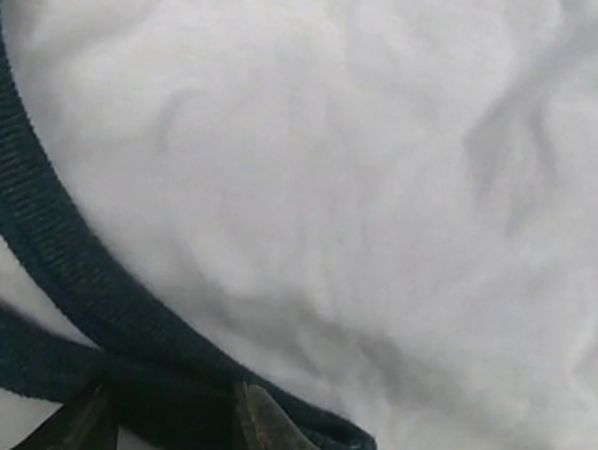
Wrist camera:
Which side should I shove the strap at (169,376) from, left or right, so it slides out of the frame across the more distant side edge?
Left.
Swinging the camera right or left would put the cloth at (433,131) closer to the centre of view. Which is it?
Right.
